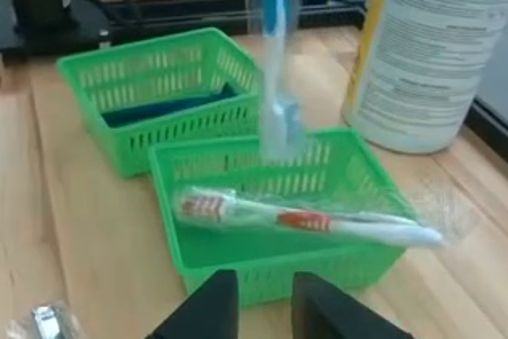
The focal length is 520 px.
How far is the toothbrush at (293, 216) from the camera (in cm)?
31.1
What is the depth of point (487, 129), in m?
0.477
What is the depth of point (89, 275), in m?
0.336
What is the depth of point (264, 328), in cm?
31.8
